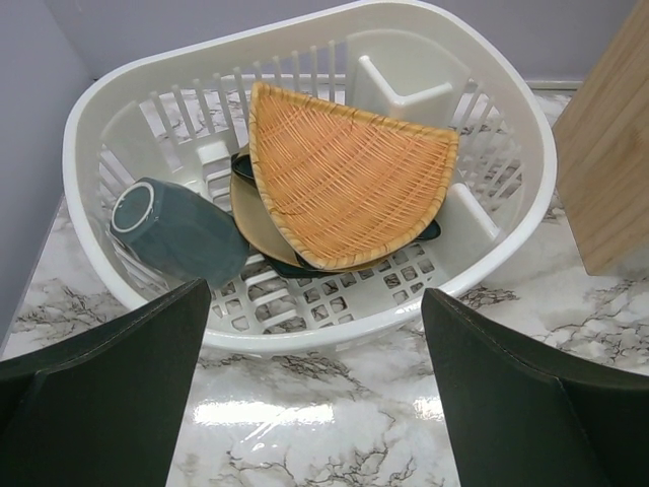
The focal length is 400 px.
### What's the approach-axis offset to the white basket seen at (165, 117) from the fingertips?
29.5 cm

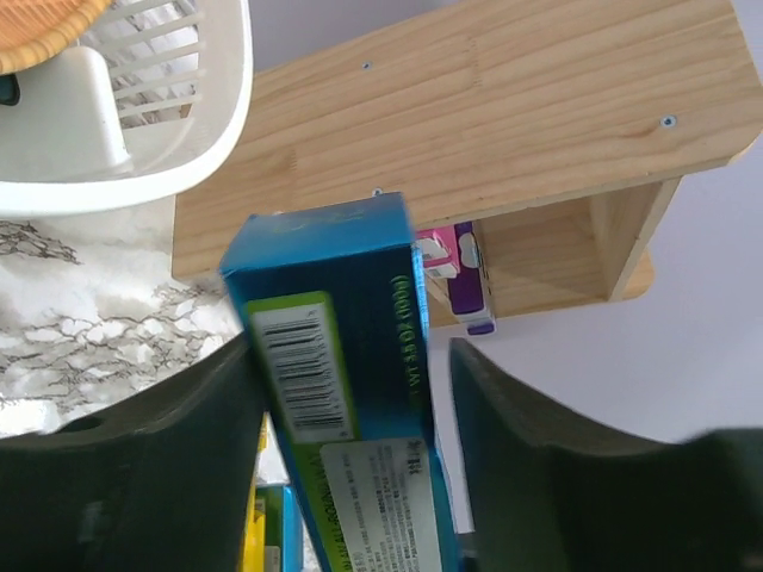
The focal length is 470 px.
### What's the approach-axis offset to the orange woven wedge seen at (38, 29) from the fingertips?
19.0 cm

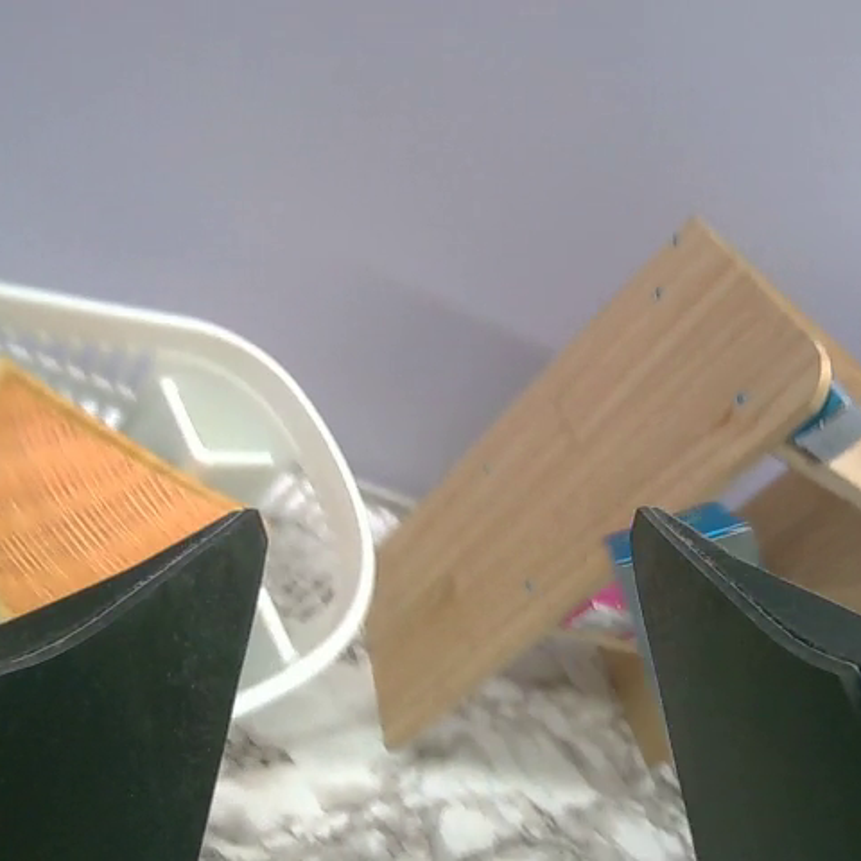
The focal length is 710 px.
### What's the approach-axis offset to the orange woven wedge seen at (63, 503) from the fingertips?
19.9 cm

